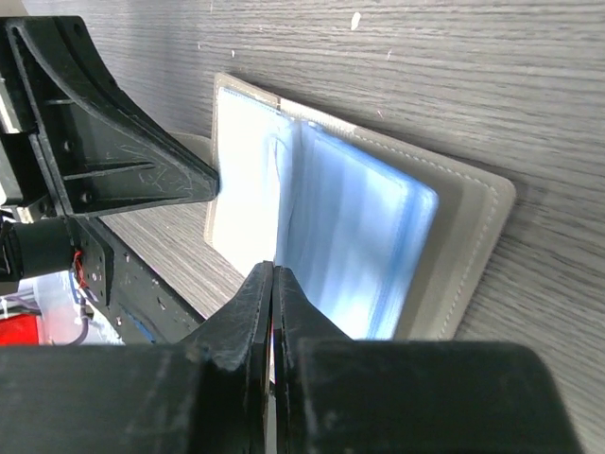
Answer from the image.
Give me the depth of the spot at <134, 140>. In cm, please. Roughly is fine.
21 cm.
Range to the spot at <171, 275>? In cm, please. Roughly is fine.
31 cm.
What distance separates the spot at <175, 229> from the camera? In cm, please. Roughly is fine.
29 cm.
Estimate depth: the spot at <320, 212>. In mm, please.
182 mm.
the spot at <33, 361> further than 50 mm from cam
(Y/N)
N.
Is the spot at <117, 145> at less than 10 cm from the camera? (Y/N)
N.
